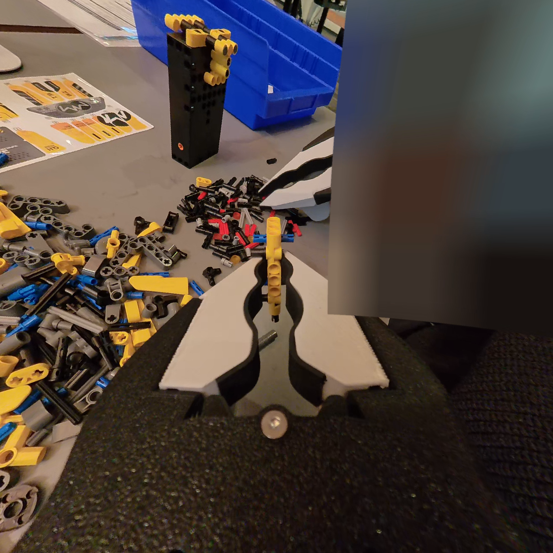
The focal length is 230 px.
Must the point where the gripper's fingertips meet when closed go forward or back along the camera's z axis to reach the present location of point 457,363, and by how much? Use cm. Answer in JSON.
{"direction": "forward", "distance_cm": 5.2}

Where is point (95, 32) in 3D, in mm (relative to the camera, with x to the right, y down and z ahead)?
(-283, -381, 363)

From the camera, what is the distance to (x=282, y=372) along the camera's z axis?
0.561 feet

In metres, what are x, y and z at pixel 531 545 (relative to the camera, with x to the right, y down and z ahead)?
(0.124, 0.131, 0.113)

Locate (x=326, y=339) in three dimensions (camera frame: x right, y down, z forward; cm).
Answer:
(1.7, 2.1, 7.7)

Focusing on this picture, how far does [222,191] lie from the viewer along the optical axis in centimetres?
25.2

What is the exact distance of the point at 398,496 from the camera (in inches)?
1.65

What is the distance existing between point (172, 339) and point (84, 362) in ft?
0.316

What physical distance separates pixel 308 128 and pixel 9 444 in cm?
50.6

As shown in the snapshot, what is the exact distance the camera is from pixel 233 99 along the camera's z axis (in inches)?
13.36

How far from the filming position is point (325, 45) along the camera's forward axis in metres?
0.397

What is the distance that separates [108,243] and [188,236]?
0.199ft

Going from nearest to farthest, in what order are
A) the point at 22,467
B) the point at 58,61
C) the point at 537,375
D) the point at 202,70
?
the point at 22,467 → the point at 537,375 → the point at 202,70 → the point at 58,61

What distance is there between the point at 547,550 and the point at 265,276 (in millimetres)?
185

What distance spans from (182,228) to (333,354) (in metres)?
0.188

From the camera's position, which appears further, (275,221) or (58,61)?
(58,61)

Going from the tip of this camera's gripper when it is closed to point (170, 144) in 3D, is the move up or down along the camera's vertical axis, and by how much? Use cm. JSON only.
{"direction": "up", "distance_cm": 14.1}

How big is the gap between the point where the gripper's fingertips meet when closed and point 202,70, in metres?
0.182

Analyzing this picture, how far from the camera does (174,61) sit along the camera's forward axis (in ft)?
0.626

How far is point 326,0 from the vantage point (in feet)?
9.938

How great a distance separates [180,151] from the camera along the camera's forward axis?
250mm

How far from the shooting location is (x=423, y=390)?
6.3 centimetres

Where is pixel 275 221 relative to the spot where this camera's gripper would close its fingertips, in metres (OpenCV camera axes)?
(0.000, -0.016, -0.023)

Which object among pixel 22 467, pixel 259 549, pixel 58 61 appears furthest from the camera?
pixel 58 61

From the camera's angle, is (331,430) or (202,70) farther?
(202,70)

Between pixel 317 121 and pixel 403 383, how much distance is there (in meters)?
0.517
